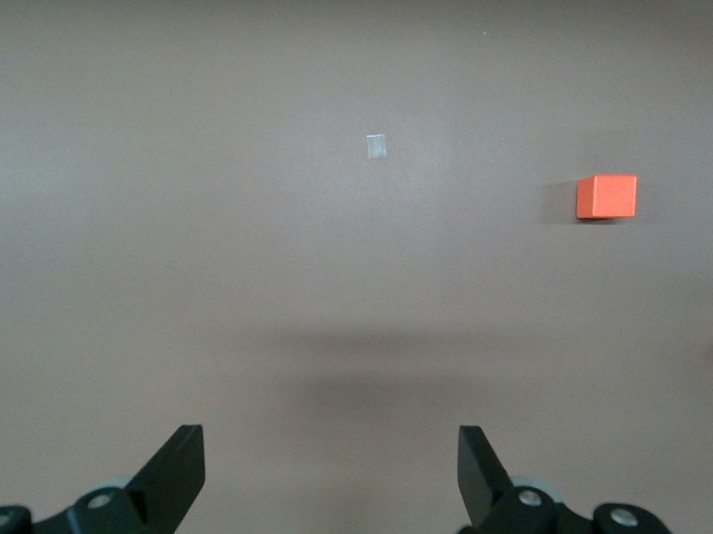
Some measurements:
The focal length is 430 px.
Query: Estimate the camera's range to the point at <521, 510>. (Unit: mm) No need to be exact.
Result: 100 millimetres from the camera.
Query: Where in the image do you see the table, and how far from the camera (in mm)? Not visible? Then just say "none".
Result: <377, 146>, 570 millimetres
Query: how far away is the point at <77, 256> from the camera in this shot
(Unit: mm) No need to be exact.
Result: The camera is 613 millimetres from the point at <77, 256>.
